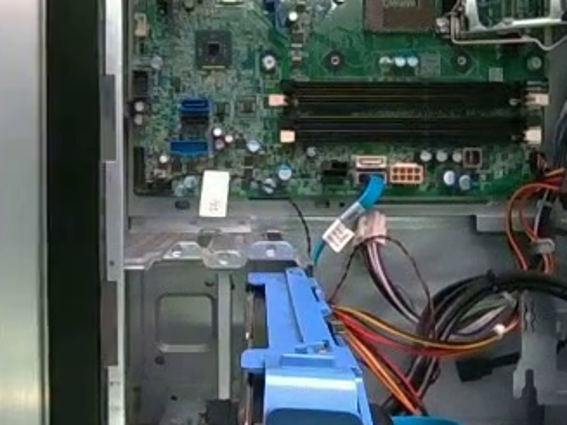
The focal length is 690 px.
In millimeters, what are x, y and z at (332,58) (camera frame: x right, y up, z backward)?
(29, 92, -404)

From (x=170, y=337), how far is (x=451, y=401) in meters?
0.179

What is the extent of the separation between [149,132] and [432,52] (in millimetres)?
175

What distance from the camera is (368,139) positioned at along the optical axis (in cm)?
40.3

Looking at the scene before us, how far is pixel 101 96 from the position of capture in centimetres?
24.7

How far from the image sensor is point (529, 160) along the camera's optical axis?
41.2cm

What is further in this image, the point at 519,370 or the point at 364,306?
the point at 364,306

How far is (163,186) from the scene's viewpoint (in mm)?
401

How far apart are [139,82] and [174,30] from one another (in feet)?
0.125

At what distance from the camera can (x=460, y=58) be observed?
40.9cm

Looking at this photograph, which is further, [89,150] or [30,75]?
[30,75]

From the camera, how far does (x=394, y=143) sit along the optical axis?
40.7 cm

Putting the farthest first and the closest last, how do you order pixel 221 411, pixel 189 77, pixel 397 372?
1. pixel 189 77
2. pixel 397 372
3. pixel 221 411

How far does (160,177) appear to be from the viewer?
0.399m

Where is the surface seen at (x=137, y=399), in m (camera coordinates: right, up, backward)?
(-0.090, -0.115, -0.424)

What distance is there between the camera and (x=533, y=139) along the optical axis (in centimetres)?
39.4

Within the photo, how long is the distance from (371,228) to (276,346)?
260mm
